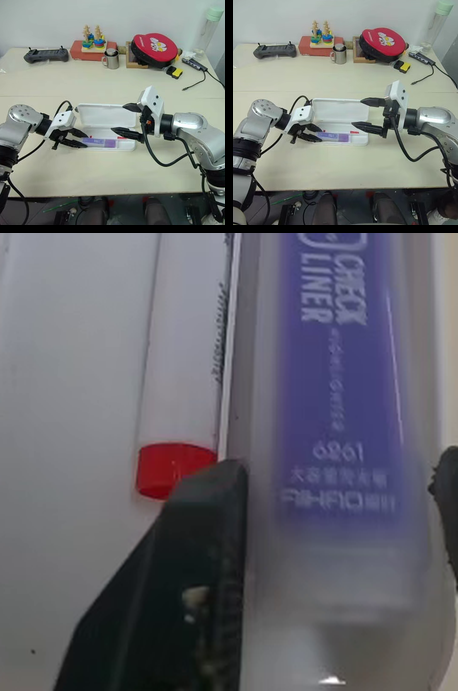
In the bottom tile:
closer one (the red marker at (193,268), the purple highlighter at (334,353)) ... The purple highlighter
3D dist the red marker at (193,268) to the purple highlighter at (334,353) ... 39 millimetres
the spot at (303,278) observed depth ... 109 millimetres
